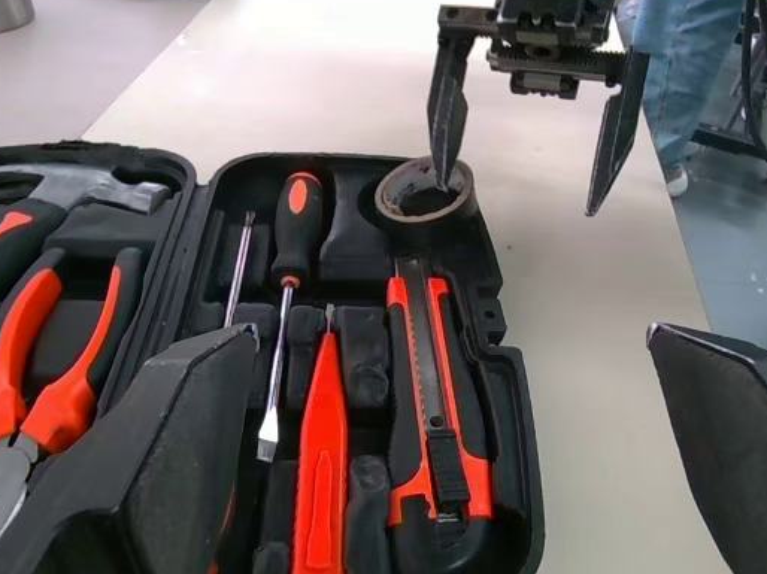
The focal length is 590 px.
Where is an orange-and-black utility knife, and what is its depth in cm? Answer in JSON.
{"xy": [442, 506], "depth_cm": 20.3}
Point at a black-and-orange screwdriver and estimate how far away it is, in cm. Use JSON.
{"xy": [299, 205], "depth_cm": 30.4}
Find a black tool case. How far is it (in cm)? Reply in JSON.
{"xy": [160, 503], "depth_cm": 6.5}
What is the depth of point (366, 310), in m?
0.261
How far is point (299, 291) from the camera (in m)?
0.276
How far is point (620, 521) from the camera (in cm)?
22.7
